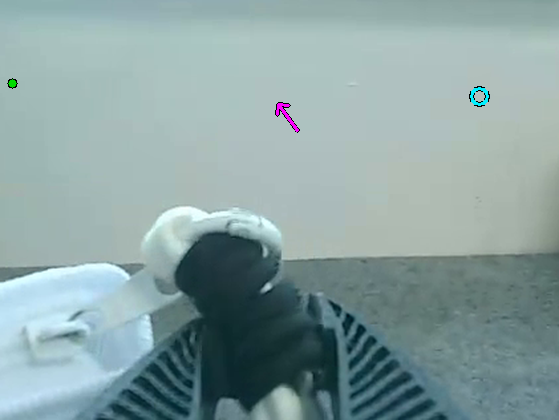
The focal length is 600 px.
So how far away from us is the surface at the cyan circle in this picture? About 19.3 inches.
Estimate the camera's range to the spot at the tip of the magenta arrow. 18.8 inches.
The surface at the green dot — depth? Its depth is about 17.7 inches.
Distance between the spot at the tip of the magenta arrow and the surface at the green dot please Roughly 7.7 inches.
